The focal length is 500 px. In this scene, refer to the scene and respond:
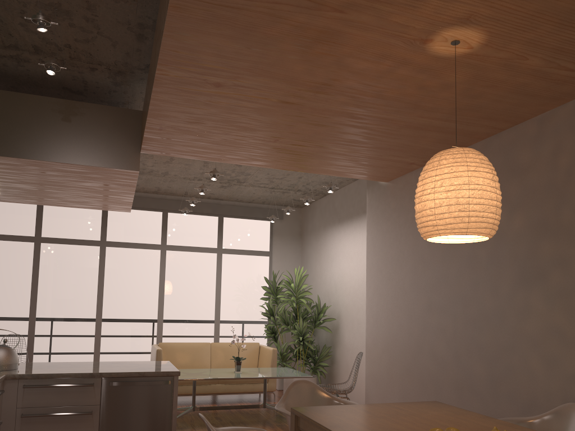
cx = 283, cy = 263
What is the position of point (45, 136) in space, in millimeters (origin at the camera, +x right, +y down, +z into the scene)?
(-2066, -1107, 4301)

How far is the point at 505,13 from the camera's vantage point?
231cm

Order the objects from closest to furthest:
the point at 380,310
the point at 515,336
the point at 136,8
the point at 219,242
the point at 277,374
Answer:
the point at 136,8 < the point at 515,336 < the point at 380,310 < the point at 277,374 < the point at 219,242

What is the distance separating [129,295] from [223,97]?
6027 mm

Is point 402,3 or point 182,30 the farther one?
point 182,30

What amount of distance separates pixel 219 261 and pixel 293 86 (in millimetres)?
6300

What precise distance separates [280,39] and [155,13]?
1320mm

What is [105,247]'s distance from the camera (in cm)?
855

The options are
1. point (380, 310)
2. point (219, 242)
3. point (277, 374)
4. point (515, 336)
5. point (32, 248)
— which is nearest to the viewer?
point (515, 336)

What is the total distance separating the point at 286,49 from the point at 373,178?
9.02 feet

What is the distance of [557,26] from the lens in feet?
7.88

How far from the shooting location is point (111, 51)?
3938 millimetres

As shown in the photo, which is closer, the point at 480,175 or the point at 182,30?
the point at 480,175

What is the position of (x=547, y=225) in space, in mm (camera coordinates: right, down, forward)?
(1787, -256, 3364)

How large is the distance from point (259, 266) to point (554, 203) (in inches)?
258

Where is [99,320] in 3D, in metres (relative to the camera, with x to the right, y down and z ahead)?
(-3.13, 0.96, 8.43)

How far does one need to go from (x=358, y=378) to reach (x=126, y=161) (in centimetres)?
456

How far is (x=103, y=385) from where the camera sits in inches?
143

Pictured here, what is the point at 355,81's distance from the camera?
3.03 metres

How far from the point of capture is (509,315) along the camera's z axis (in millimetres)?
3639

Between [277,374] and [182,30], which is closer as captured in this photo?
[182,30]

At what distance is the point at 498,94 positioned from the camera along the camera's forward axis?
3158 millimetres

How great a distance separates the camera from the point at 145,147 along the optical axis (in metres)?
4.41
